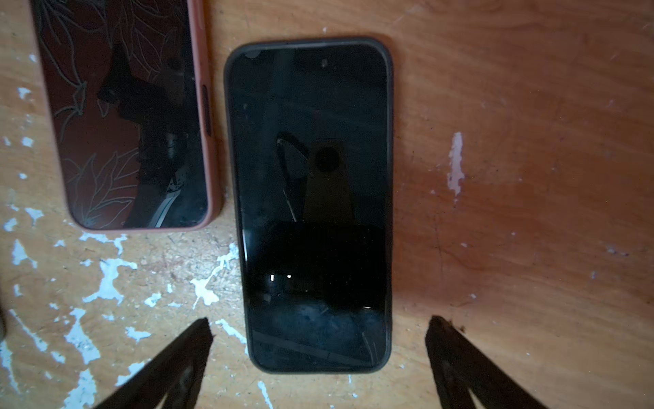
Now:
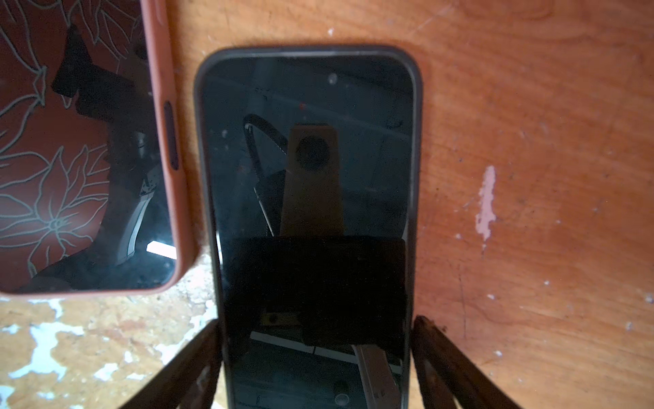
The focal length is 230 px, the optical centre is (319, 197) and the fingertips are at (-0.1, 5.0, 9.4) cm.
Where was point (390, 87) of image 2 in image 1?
[371, 81]
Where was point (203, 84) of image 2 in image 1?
[230, 70]
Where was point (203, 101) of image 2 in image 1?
[231, 83]
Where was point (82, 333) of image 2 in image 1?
[136, 267]
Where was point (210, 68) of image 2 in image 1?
[235, 59]
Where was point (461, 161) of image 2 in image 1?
[433, 129]
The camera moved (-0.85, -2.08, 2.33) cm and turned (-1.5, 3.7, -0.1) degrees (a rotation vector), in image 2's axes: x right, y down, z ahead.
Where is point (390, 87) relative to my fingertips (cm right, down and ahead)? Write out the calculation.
Same point in image 1: (371, 81)
Lens distortion: small
Without the rotation = (371, 81) rotated by (1.5, -3.7, 0.1) degrees = (356, 75)
Parallax in x = 356 - 390 = -34 px
Pixels from centre = 356 - 319 = 37 px
Depth = (focal length · move right - pixels from centre · move ahead) / parallax = (230 · (-0.85) - 37 · 2.33) / (-34) = (-195.5 - 86.21) / (-34) = -281.71 / (-34) = 8.3 cm
Right of the camera ≈ 2.5 cm
Down from the camera ≈ -3.7 cm
From the fingertips = (right, down, depth) - fingertips = (2.5, -3.7, 8.3) - (-0.1, 5.0, 9.4) = (2.6, -8.7, -1.1) cm
Would the fingertips close on that exact spot? no
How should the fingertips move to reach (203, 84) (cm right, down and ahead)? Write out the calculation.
Same point in image 1: (230, 70)
Lens distortion: small, but non-square pixels can throw off triangulation
Estimated depth ≈ 7.7 cm
Right of the camera ≈ -3.9 cm
Down from the camera ≈ -3.6 cm
From the fingertips = (right, down, depth) - fingertips = (-3.9, -3.6, 7.7) - (-0.1, 5.0, 9.4) = (-3.8, -8.6, -1.7) cm
Would the fingertips close on that exact spot? no
